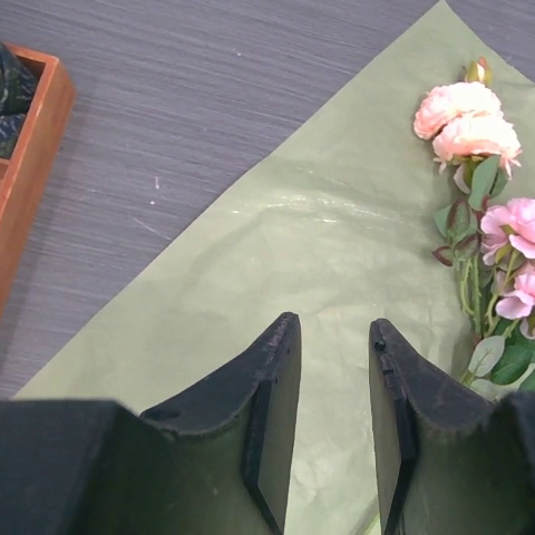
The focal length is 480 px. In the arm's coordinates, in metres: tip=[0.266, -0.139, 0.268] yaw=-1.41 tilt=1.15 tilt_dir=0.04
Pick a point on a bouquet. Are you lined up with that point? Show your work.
Bouquet: pixel (508, 236)
Going straight down, the gripper lands at: (252, 370)
Gap right in the picture ≈ 0.194 m
Gap up in the picture ≈ 0.105 m
Picture right, in the arm's axes = (cos(yaw), sin(yaw)) = (cos(-1.41), sin(-1.41)) = (0.160, -0.987)
Picture up, in the arm's axes = (-sin(yaw), cos(yaw)) = (0.987, 0.160)
Move = gap right × picture right + gap up × picture up = 0.194 × (0.160, -0.987) + 0.105 × (0.987, 0.160) = (0.135, -0.175) m
Goal = tip + move = (0.266, -0.139) + (0.135, -0.175) = (0.401, -0.314) m
Distance to move = √(0.135² + (-0.175)²) = 0.221 m
Lined up (within 0.02 m)? 0.221 ≥ 0.02, so no
